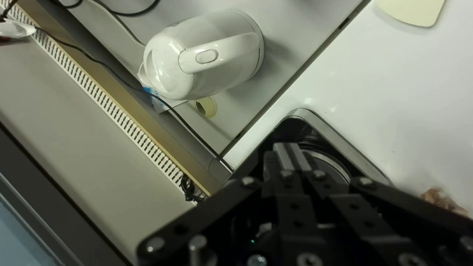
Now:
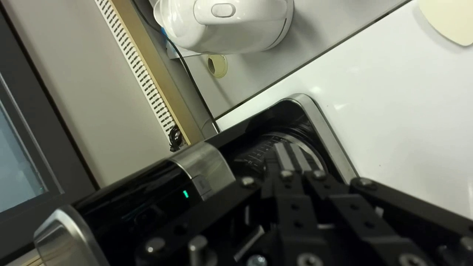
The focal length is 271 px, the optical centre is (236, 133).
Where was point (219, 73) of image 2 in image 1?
[210, 112]
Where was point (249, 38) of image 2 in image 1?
[233, 74]
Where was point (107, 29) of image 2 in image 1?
[93, 103]
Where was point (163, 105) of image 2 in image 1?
[166, 159]
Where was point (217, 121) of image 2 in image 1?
[224, 157]
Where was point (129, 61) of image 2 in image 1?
[122, 126]
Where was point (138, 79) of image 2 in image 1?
[135, 141]
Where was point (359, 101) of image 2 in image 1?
[352, 99]
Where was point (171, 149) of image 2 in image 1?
[187, 198]
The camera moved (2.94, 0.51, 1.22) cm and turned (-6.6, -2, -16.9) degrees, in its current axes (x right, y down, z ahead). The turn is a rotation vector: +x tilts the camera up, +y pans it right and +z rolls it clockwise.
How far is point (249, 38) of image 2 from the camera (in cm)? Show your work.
In image 1: (233, 74)
Lens distortion: small
Corrected for the turn = (233, 74) rotated by (6.6, 2, 16.9) degrees = (265, 44)
Parallax in x = 265 - 249 = 16 px
Pixels from centre = 265 - 236 = 29 px
Depth = (focal length · move right - pixels from centre · move ahead) / parallax = (271 · 2.94 - 29 · 1.22) / 16 = (796.74 - 35.38) / 16 = 761.36 / 16 = 47.6 cm
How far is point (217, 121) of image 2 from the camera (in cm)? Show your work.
In image 1: (224, 157)
Lens distortion: small
Corrected for the turn = (224, 157) rotated by (6.6, 2, 16.9) degrees = (231, 123)
Parallax in x = 231 - 217 = 14 px
Pixels from centre = 231 - 236 = -5 px
Depth = (focal length · move right - pixels from centre · move ahead) / parallax = (271 · 2.94 - (-5) · 1.22) / 14 = (796.74 - (-6.1)) / 14 = 802.84 / 14 = 57.3 cm
